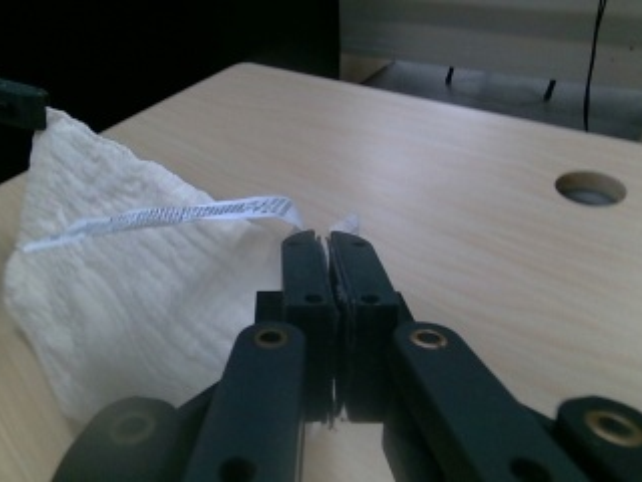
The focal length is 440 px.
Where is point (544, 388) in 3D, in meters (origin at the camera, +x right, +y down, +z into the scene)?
(0.123, 0.082, 0.252)

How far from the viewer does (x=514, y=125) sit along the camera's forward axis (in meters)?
0.46

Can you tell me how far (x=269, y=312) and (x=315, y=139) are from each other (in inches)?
16.84

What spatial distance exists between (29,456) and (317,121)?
0.42 meters

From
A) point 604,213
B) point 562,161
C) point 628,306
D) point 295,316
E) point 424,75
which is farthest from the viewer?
point 424,75

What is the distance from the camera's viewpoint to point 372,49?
1732 millimetres

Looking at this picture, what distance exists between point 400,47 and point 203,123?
1.30 meters

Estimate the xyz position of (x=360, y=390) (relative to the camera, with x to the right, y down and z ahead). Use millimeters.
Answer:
(7, 27, 79)

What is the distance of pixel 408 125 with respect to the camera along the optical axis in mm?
488

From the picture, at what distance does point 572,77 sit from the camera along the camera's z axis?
4.480 ft

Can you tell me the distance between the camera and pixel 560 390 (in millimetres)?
250

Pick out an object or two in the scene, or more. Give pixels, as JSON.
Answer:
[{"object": "cloth", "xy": [131, 302]}, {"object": "label", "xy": [171, 213]}]

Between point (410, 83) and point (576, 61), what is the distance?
0.80 m

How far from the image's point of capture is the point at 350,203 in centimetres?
39.7

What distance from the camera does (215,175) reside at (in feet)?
1.53

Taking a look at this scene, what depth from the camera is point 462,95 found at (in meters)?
1.87

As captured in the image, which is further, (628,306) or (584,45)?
(584,45)

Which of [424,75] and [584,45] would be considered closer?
[584,45]
